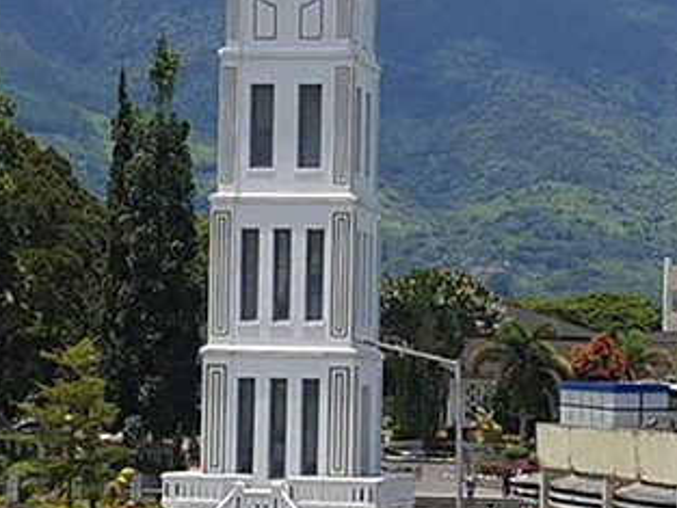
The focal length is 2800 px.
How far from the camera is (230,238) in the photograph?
6629 cm

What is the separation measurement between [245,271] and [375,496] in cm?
623

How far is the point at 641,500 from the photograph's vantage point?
41543 millimetres

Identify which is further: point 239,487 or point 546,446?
point 239,487

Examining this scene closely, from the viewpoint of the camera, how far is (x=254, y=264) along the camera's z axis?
66.4m

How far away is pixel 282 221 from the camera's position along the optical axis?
66251 millimetres

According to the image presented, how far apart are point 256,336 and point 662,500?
87.7 feet

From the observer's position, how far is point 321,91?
6599 cm

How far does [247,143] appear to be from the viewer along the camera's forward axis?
6623cm

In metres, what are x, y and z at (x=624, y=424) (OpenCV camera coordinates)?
(4.48, 2.68, 44.23)

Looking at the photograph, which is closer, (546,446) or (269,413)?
(546,446)

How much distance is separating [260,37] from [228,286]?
5.94 meters

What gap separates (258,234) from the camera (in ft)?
218

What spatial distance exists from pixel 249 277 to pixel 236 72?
488 cm

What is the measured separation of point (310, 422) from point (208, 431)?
246cm

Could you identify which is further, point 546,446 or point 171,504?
point 171,504

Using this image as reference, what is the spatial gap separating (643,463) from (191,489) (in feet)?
79.4

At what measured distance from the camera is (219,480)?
64.8 metres

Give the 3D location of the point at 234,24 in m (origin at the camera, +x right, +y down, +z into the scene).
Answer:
(-2.45, -5.42, 66.06)

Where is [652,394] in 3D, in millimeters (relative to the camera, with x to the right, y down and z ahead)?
(4916, 2201, 44230)

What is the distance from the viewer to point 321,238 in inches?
2605
